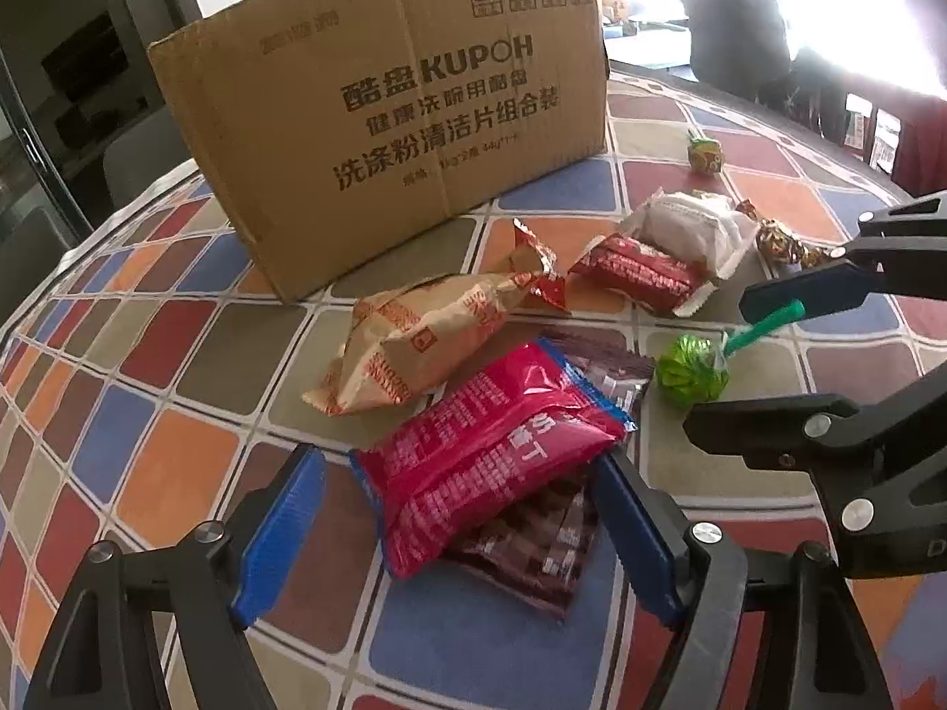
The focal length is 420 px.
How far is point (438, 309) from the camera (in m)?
0.124
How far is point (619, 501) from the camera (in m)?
0.091
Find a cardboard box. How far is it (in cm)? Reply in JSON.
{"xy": [347, 109], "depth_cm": 15.5}
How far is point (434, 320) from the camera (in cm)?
12.2
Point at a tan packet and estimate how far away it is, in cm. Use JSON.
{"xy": [411, 335], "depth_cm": 11.9}
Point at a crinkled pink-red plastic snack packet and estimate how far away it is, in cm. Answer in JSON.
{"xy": [528, 418], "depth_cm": 11.5}
